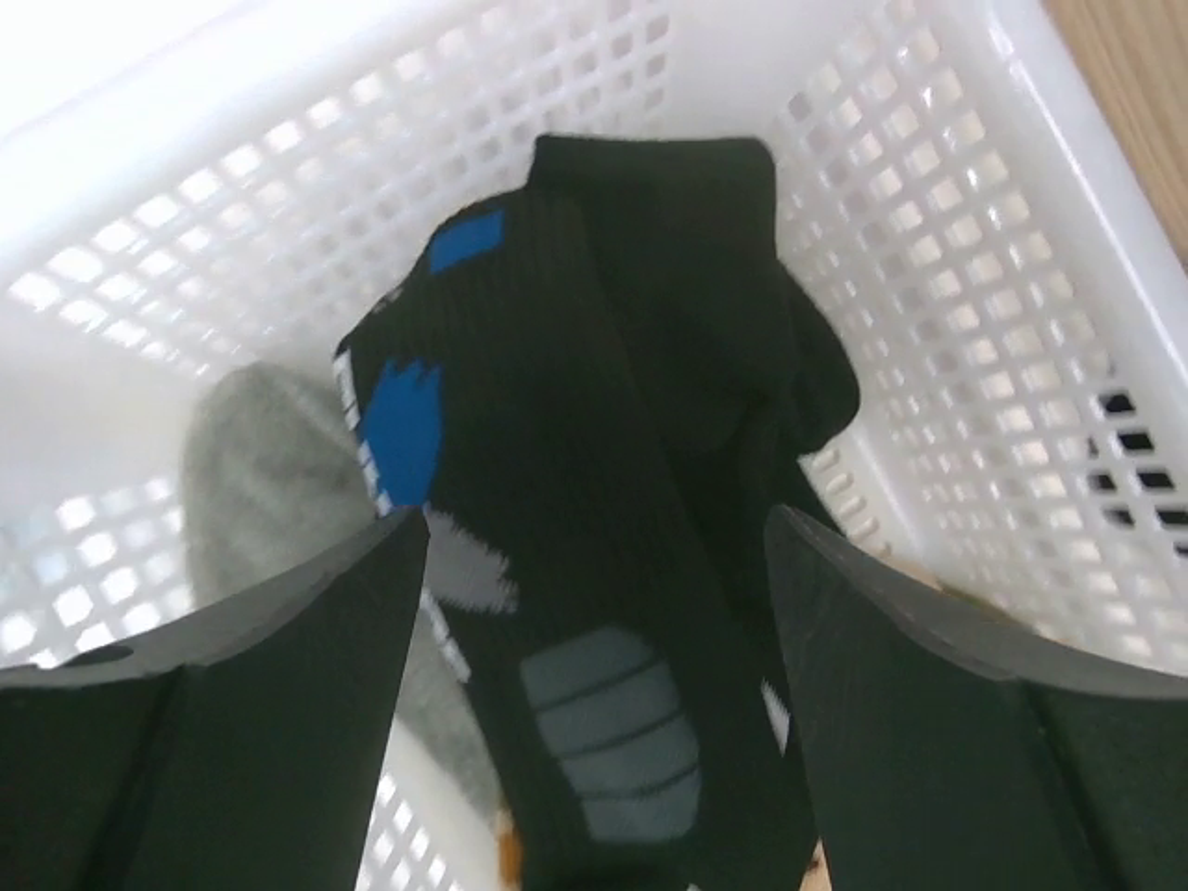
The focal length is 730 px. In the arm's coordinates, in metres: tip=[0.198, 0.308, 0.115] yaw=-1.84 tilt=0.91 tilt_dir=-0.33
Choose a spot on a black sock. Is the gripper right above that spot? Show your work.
Black sock: at (613, 464)
Going straight down, the gripper lands at: (578, 525)
Error right in the picture ≈ 0.009 m
Error up in the picture ≈ 0.016 m
Picture right, in the arm's axes = (cos(yaw), sin(yaw)) = (cos(-1.84), sin(-1.84)) = (-0.266, -0.964)
Picture up, in the arm's axes = (-sin(yaw), cos(yaw)) = (0.964, -0.266)
Move = error right * picture right + error up * picture up = 0.009 * (-0.266, -0.964) + 0.016 * (0.964, -0.266) = (0.013, -0.013) m
Goal = tip + move = (0.198, 0.308) + (0.013, -0.013) = (0.211, 0.295) m
Length of the move = sqrt(0.013^2 + (-0.013)^2) = 0.018 m
Lined up (within 0.02 m)? 0.018 < 0.02, so yes
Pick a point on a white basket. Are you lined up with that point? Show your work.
White basket: at (966, 242)
Going straight down, the gripper lands at: (578, 525)
Error right in the picture ≈ 0.096 m
Error up in the picture ≈ 0.072 m
Picture right, in the arm's axes = (cos(yaw), sin(yaw)) = (cos(-1.84), sin(-1.84)) = (-0.266, -0.964)
Picture up, in the arm's axes = (-sin(yaw), cos(yaw)) = (0.964, -0.266)
Move = error right * picture right + error up * picture up = 0.096 * (-0.266, -0.964) + 0.072 * (0.964, -0.266) = (0.044, -0.112) m
Goal = tip + move = (0.198, 0.308) + (0.044, -0.112) = (0.242, 0.196) m
Length of the move = sqrt(0.044^2 + (-0.112)^2) = 0.120 m
Lined up (within 0.02 m)? 0.120 >= 0.02, so no
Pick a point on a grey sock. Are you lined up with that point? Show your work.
Grey sock: at (270, 464)
Going straight down, the gripper lands at: (578, 525)
Error right in the picture ≈ -0.090 m
Error up in the picture ≈ 0.017 m
Picture right, in the arm's axes = (cos(yaw), sin(yaw)) = (cos(-1.84), sin(-1.84)) = (-0.266, -0.964)
Picture up, in the arm's axes = (-sin(yaw), cos(yaw)) = (0.964, -0.266)
Move = error right * picture right + error up * picture up = -0.090 * (-0.266, -0.964) + 0.017 * (0.964, -0.266) = (0.040, 0.082) m
Goal = tip + move = (0.198, 0.308) + (0.040, 0.082) = (0.238, 0.390) m
Length of the move = sqrt(0.040^2 + 0.082^2) = 0.091 m
Lined up (within 0.02 m)? 0.091 >= 0.02, so no
